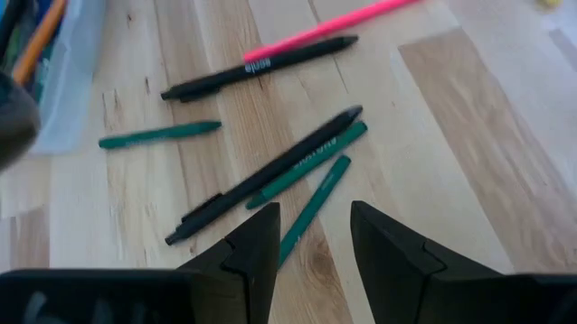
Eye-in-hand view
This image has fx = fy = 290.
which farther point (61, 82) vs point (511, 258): point (61, 82)
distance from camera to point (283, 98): 8.0 in
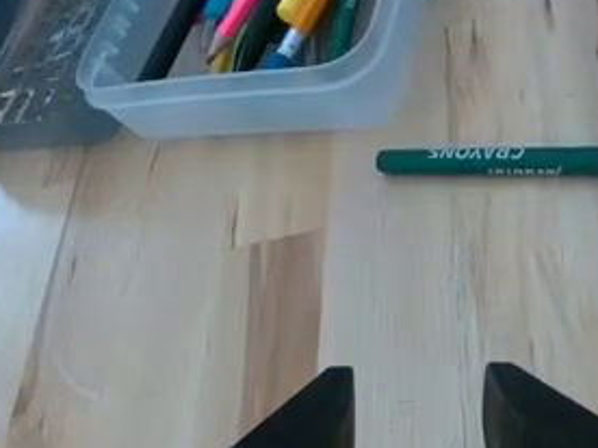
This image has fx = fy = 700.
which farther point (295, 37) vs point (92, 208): point (92, 208)
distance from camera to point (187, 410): 9.1 in
